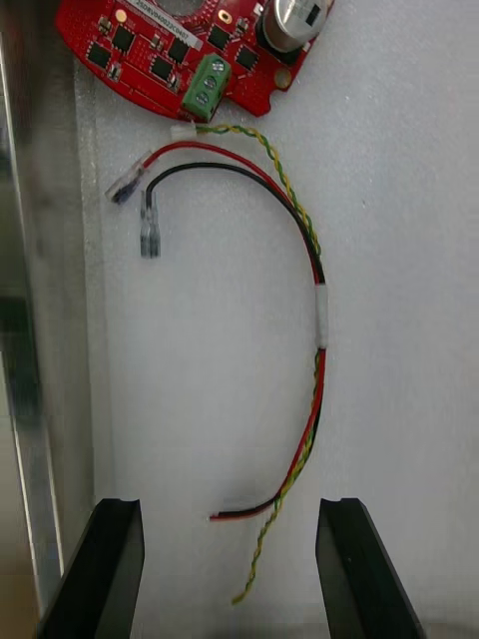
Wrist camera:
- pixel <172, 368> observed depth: 15.5 cm
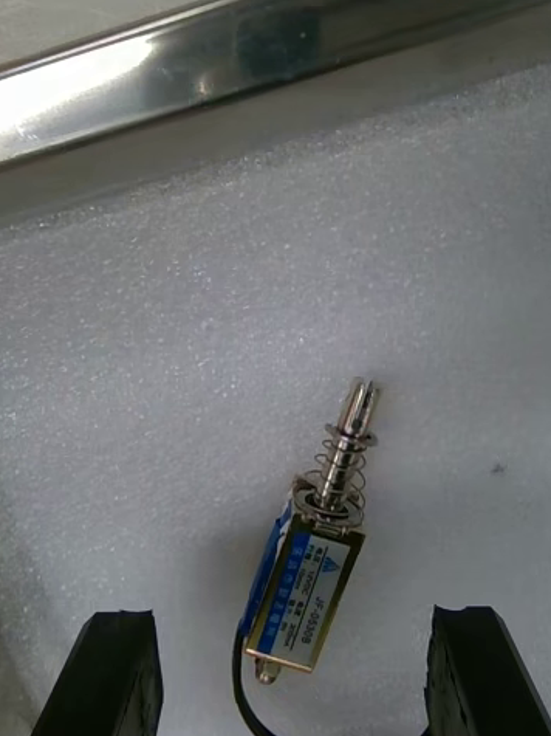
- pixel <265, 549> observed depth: 12.2 cm
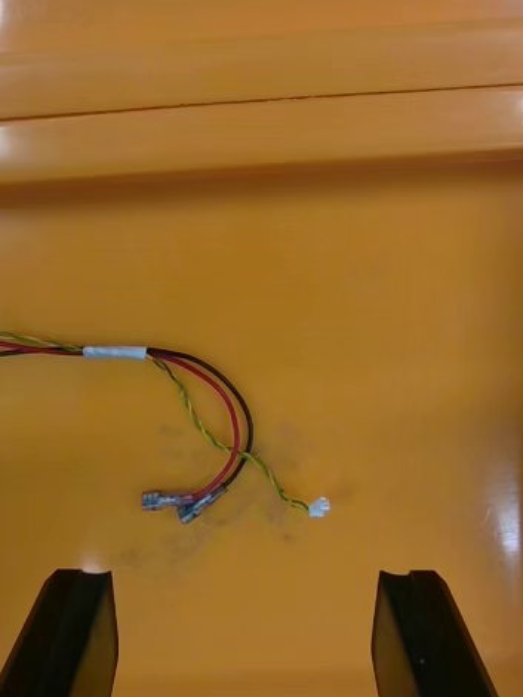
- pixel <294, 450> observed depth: 24.2 cm
